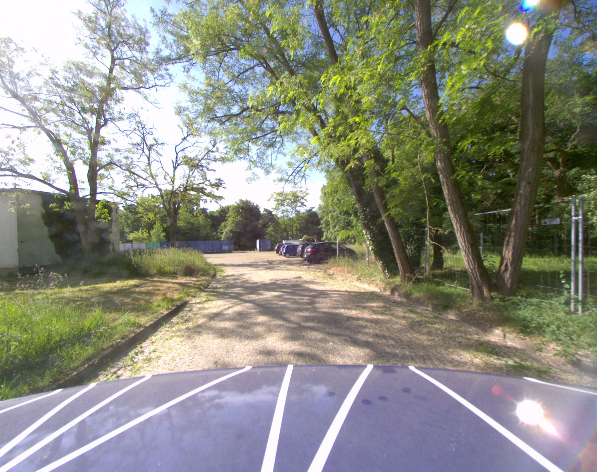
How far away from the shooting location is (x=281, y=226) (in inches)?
2584

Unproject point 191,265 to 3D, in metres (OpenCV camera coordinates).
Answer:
(-5.98, 1.65, 12.98)

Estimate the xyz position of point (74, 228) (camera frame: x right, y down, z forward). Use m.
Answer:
(-15.26, -0.50, 15.65)

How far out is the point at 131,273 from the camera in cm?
1188

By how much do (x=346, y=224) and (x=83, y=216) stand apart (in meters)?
33.1

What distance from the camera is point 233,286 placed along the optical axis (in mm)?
9886

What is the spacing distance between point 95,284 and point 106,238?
1111 cm

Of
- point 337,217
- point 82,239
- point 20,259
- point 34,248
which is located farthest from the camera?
point 337,217

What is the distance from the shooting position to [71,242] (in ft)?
49.0

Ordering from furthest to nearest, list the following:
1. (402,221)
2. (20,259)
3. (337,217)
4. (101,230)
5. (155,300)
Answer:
(337,217), (101,230), (20,259), (402,221), (155,300)

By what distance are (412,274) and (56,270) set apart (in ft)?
53.8

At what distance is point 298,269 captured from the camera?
15268mm

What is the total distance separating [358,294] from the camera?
748 cm

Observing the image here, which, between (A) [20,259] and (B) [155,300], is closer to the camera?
(B) [155,300]

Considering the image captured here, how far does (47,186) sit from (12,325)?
13.2 meters

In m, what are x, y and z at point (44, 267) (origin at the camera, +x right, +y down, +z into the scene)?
(-14.69, 1.80, 13.17)

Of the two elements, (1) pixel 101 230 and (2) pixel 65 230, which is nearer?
(2) pixel 65 230

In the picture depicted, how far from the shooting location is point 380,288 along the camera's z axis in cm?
778

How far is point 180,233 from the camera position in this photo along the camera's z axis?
68102 millimetres

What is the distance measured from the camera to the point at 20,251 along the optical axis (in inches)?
463

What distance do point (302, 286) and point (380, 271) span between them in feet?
9.64

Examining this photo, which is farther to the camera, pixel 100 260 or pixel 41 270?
pixel 41 270

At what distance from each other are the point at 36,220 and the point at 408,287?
18.9 meters
